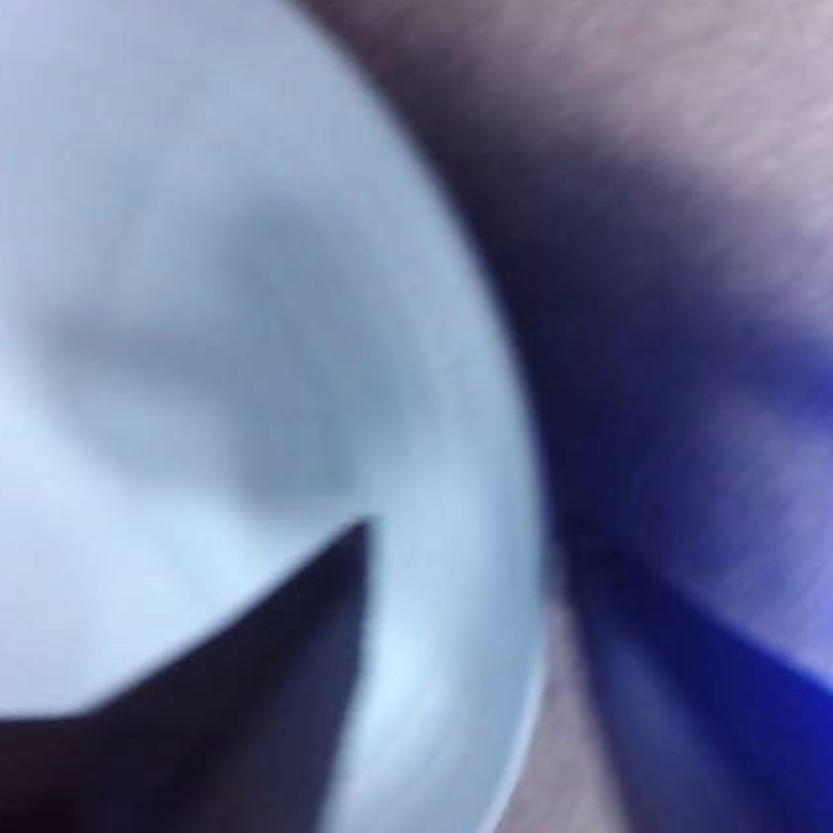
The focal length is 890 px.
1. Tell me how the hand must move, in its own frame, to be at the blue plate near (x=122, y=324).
The hand-frame displacement from the fingertips to the blue plate near (x=122, y=324) is 2 inches left, 1 inch up and 1 inch forward.
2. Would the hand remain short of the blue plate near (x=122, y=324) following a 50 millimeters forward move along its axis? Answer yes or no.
no
